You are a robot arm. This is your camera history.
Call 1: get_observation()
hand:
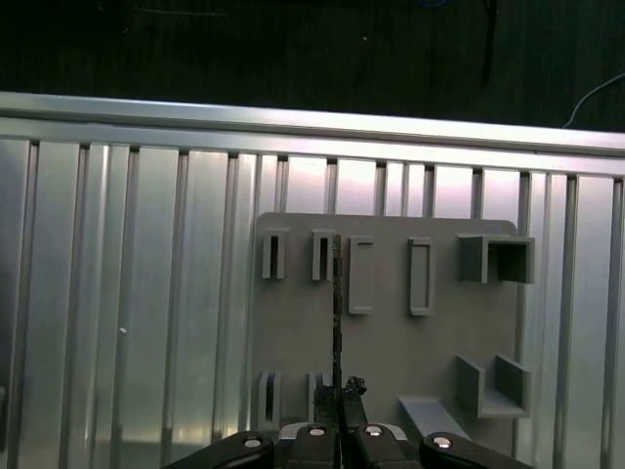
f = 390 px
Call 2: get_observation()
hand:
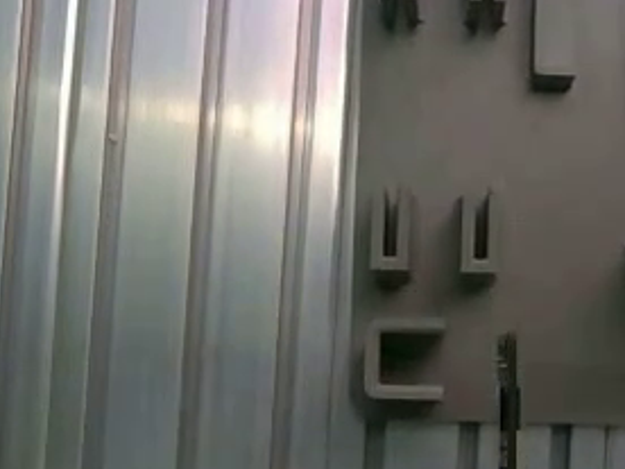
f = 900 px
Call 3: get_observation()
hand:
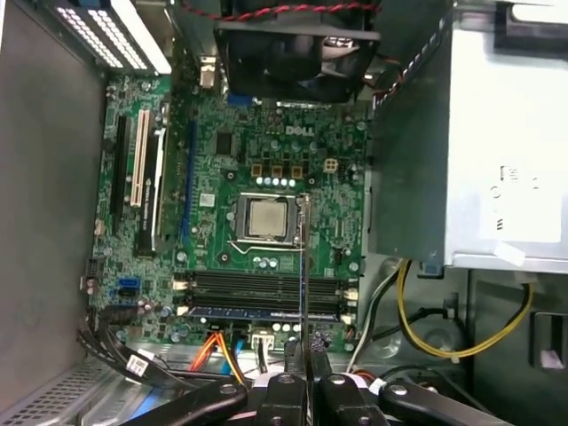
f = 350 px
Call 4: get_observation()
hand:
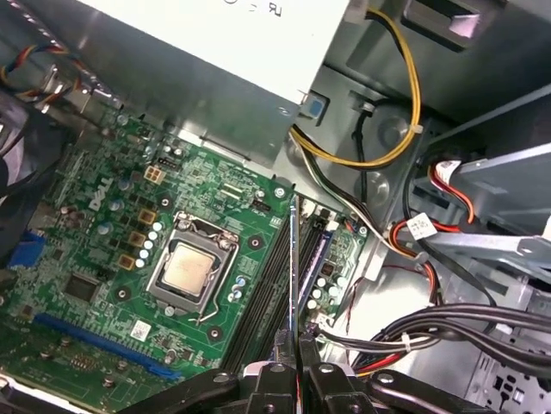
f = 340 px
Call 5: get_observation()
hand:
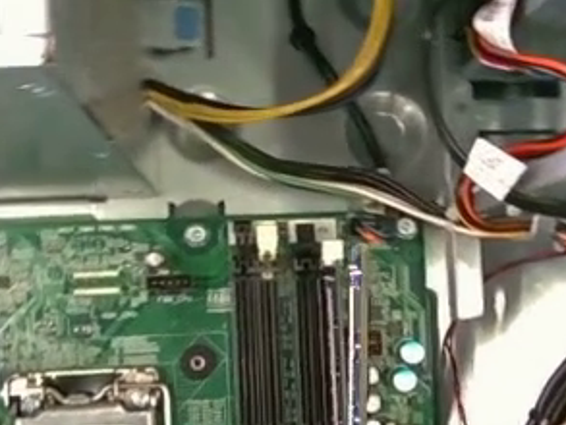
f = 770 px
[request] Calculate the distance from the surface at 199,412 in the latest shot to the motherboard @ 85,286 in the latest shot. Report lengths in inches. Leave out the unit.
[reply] 2.3
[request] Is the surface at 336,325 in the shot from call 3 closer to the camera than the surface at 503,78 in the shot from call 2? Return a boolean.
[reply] true
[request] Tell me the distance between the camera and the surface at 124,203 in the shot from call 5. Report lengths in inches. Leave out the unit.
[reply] 10.7
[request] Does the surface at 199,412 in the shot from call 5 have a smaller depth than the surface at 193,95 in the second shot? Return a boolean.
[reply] true
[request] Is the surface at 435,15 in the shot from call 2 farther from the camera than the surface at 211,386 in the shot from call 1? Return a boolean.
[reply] true
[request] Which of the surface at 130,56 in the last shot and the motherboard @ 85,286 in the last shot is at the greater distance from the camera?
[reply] motherboard @ 85,286 in the last shot
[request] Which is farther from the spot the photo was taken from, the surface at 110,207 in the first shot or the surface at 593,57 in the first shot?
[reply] surface at 593,57 in the first shot
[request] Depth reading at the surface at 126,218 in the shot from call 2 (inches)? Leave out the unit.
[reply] 15.7
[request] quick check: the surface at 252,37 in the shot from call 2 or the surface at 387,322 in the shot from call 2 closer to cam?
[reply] surface at 387,322 in the shot from call 2
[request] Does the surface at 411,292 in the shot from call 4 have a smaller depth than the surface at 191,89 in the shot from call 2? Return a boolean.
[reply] true
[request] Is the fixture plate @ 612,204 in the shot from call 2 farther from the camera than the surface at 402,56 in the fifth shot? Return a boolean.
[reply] true
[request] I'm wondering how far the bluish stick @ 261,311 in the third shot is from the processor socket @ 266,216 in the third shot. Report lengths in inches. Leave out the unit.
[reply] 3.3
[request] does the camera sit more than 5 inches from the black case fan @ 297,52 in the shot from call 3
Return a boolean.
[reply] true
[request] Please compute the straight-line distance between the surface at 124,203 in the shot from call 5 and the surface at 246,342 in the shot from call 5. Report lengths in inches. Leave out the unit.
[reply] 2.6
